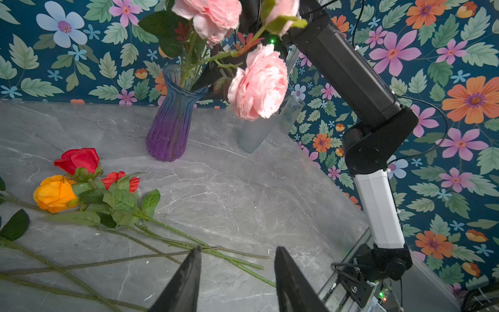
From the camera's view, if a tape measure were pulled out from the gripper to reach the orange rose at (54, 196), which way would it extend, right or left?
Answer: left
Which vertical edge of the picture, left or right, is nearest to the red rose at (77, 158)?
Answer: left
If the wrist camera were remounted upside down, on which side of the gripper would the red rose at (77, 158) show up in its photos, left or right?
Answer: right
